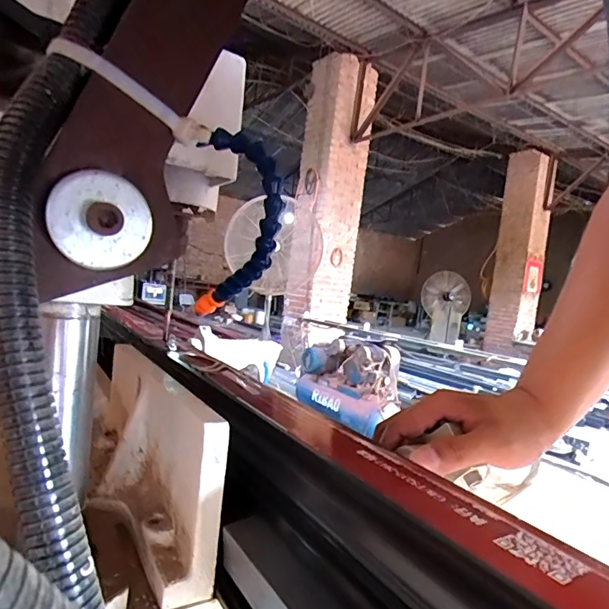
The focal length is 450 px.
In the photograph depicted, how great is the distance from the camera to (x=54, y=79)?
0.431 ft

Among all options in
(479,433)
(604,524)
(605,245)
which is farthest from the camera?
(604,524)

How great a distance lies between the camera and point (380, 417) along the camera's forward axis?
272.7 centimetres

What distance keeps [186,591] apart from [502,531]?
14.9 cm

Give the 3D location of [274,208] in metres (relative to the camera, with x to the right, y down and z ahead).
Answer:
(-0.021, -0.066, 0.315)

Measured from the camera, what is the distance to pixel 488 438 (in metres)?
0.32

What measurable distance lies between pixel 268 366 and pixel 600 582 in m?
0.75

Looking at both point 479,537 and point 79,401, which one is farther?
point 79,401

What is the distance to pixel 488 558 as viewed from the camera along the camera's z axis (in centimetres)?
14.8

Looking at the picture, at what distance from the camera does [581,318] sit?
0.38 m

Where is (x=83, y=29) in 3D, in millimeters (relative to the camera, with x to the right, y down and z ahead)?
(-66, -82, 137)

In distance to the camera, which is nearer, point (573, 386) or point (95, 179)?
point (95, 179)

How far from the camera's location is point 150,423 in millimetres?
285

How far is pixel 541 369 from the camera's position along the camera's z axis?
380 millimetres

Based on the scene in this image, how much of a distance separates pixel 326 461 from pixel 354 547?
42 millimetres

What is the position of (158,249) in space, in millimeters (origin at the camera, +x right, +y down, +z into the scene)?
(-48, -18, 148)

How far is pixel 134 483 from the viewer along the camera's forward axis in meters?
0.29

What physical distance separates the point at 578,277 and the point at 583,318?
0.146 feet

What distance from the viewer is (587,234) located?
414mm

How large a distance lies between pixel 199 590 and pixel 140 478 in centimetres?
9.6

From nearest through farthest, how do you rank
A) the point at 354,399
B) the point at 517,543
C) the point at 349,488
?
the point at 517,543
the point at 349,488
the point at 354,399

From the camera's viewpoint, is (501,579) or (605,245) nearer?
(501,579)

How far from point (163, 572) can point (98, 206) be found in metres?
0.18
